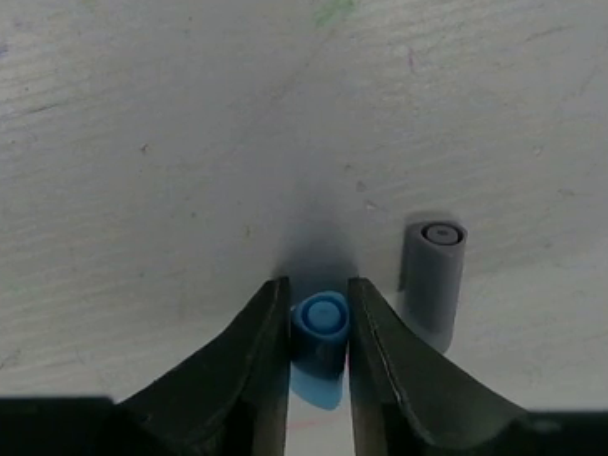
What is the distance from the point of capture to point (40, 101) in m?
0.122

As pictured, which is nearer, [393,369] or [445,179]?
[393,369]

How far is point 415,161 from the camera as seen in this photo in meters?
0.137

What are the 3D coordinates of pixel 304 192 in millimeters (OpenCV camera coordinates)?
(0, -8, 138)

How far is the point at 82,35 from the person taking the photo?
0.381 feet

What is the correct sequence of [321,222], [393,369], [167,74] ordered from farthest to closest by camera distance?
1. [321,222]
2. [167,74]
3. [393,369]

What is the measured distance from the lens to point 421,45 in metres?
0.123

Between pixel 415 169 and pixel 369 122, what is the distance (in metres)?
0.015

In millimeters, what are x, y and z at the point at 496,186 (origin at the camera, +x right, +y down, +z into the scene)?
(42, -9, 142)

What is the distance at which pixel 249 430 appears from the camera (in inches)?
3.73

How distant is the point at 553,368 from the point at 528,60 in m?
0.089

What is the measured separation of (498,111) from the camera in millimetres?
132

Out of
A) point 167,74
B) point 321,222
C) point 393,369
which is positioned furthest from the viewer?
point 321,222

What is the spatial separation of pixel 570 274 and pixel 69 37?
0.405 feet

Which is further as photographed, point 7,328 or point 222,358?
point 7,328

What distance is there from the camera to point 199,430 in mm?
74

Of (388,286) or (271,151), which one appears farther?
(388,286)

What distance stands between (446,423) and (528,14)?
82mm

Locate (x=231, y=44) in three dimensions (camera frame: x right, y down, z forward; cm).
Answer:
(-1.3, -3.4, 11.9)

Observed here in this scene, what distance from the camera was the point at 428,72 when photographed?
0.126 m

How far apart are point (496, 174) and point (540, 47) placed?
2.9 centimetres

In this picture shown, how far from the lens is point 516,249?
152 mm
